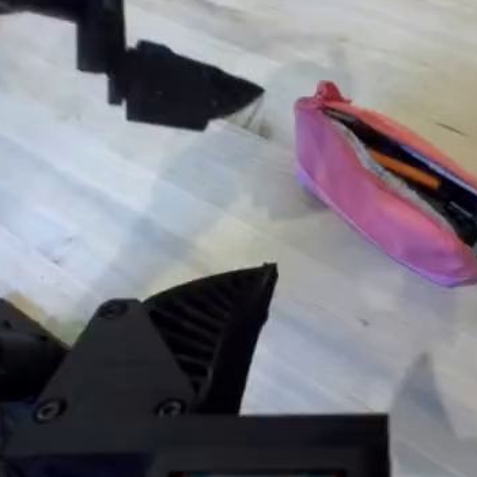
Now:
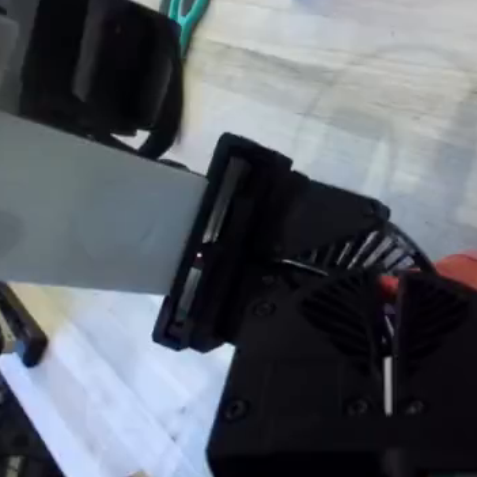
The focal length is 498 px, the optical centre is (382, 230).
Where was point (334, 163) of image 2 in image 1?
[235, 69]
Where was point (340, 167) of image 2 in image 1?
[239, 72]
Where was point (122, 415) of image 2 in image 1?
out of view
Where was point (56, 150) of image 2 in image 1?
out of view
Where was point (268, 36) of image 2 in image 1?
out of view
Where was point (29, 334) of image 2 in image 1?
out of view
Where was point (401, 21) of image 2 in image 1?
out of view
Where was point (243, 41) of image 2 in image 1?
out of view
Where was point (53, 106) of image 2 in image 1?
out of view
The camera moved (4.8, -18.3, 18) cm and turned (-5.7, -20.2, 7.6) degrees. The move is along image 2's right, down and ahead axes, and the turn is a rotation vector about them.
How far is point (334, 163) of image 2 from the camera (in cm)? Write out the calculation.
Match in image 1: (235, 69)
Lens distortion: small
With the camera's turn undone = (235, 69) rotated by (5.7, 20.2, -7.6) degrees = (390, 30)
Parallax in y = 30 − 163 = -133 px
Pixels from centre = 30 − 230 = -200 px
Depth = (focal length × move down − pixels from centre × move ahead) ÷ parallax = (498 × (-18.3) − (-200) × 18) ÷ (-133) = (-9113.4 − (-3600)) ÷ (-133) = -5513.4 ÷ (-133) = 41.5 cm
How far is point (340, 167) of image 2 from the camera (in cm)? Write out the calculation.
Match in image 1: (239, 72)
Lens distortion: small
With the camera's turn undone = (239, 72) rotated by (5.7, 20.2, -7.6) degrees = (394, 33)
Parallax in y = 33 − 167 = -134 px
Pixels from centre = 33 − 230 = -197 px
Depth = (focal length × move down − pixels from centre × move ahead) ÷ parallax = (498 × (-18.3) − (-197) × 18) ÷ (-134) = (-9113.4 − (-3546)) ÷ (-134) = -5567.4 ÷ (-134) = 41.5 cm
